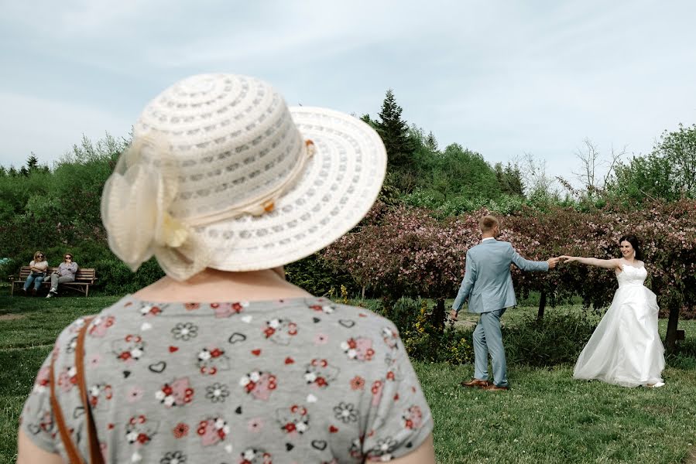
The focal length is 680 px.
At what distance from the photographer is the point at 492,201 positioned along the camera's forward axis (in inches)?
1136

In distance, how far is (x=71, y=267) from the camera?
2002cm

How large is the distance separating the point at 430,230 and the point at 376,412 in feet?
31.2

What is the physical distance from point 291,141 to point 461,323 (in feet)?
48.5

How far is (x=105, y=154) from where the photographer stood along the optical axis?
146 ft

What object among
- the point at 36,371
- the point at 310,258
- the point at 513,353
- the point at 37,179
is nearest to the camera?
the point at 36,371

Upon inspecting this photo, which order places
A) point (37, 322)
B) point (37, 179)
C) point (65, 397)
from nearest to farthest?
1. point (65, 397)
2. point (37, 322)
3. point (37, 179)

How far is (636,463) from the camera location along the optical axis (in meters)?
5.23

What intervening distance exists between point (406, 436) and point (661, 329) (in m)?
17.0

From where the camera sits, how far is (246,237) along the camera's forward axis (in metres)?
1.35

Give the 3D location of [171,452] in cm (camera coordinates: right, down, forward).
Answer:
(-32, 40, 122)

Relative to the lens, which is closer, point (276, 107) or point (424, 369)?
point (276, 107)

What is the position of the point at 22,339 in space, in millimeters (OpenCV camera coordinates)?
(-5315, 1761, 11023)

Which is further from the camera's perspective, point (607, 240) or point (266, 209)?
point (607, 240)

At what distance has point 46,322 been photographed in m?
13.3

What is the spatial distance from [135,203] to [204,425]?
443 millimetres

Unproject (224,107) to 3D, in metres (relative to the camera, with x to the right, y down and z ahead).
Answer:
(-0.24, -0.25, 1.34)

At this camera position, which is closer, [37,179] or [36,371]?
[36,371]

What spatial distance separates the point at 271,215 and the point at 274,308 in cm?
22

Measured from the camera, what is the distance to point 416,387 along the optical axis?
1289mm

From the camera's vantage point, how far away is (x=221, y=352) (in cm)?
123

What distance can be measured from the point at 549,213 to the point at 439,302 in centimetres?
312

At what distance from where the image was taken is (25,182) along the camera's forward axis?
50000mm
